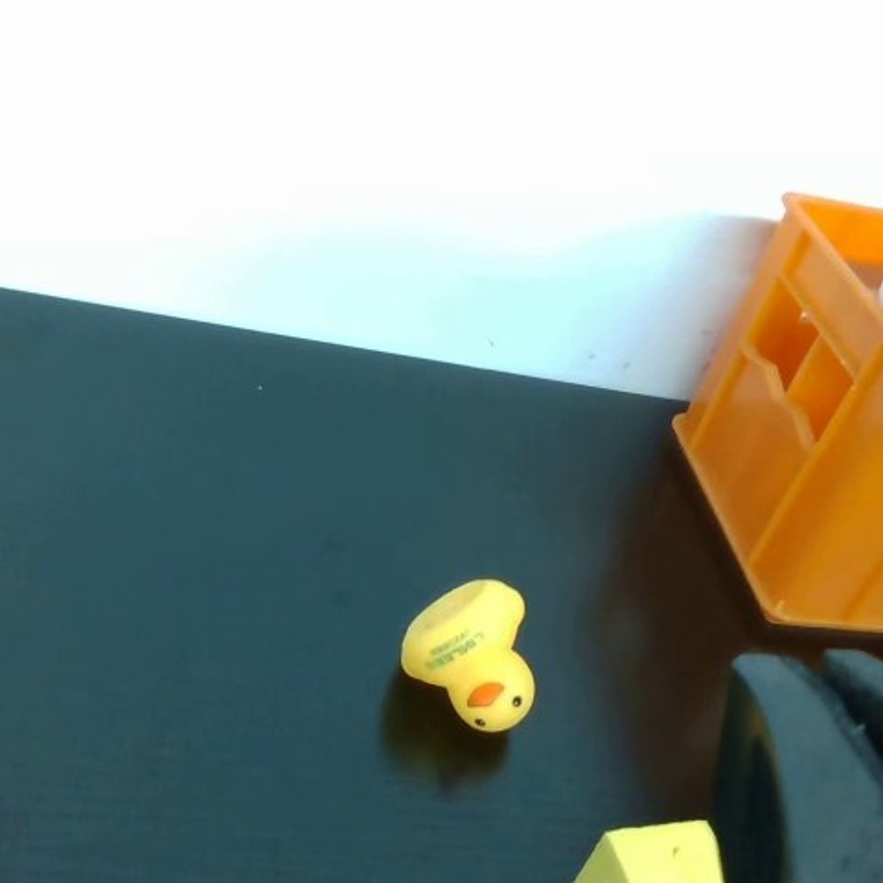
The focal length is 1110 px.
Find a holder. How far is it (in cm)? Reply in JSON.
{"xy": [845, 479], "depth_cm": 43.6}
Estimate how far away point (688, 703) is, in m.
0.43
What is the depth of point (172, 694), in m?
0.38
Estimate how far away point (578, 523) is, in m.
0.51
